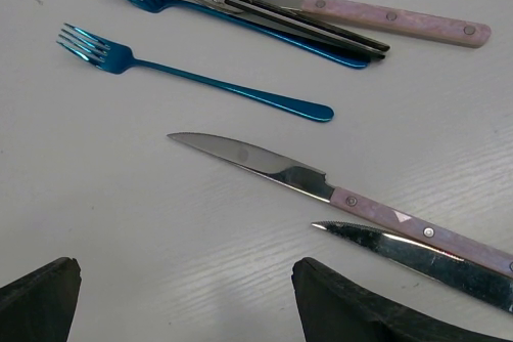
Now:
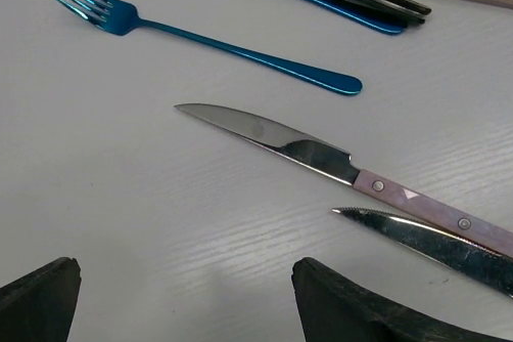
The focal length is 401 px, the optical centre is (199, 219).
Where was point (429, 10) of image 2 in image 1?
[388, 47]
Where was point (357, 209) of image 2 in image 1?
[333, 222]
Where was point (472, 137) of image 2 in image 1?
[432, 156]
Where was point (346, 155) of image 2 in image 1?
[322, 174]
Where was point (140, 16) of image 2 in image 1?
[135, 57]
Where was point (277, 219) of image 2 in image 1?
[262, 234]
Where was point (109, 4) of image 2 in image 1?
[107, 47]
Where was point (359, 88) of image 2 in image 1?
[331, 115]
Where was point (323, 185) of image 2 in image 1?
[303, 202]
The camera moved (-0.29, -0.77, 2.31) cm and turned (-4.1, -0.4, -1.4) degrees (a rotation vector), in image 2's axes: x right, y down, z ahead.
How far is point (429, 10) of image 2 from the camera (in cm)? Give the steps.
Match in image 1: (388, 47)
Lens distortion: small
Without the rotation = (388, 47) rotated by (4.1, 0.4, 1.4) degrees = (403, 16)
Disparity in x = 403 - 429 = -26 px
Pixels from centre = 403 - 199 = 204 px
Depth = (focal length × move right - pixels from centre × move ahead) / disparity = (401 × (-0.29) - 204 × 2.31) / (-26) = (-116.29 - 471.24) / (-26) = -587.53 / (-26) = 22.6 cm
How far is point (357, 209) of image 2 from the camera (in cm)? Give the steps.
Match in image 1: (333, 222)
Lens distortion: small
Without the rotation = (333, 222) rotated by (4.1, 0.4, 1.4) degrees = (337, 197)
Disparity in x = 337 - 357 = -20 px
Pixels from centre = 337 - 199 = 138 px
Depth = (focal length × move right - pixels from centre × move ahead) / disparity = (401 × (-0.29) - 138 × 2.31) / (-20) = (-116.29 - 318.78) / (-20) = -435.07 / (-20) = 21.8 cm
